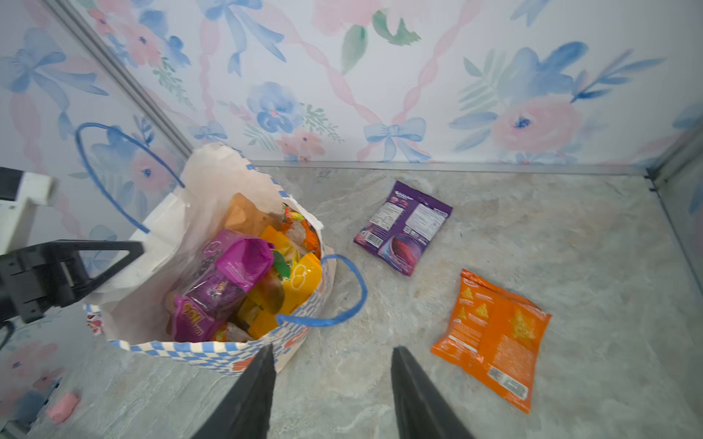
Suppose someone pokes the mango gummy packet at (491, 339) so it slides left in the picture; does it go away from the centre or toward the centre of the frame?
toward the centre
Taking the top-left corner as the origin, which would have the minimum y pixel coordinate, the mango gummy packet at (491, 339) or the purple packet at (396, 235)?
the purple packet
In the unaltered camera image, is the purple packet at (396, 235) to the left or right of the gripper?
right
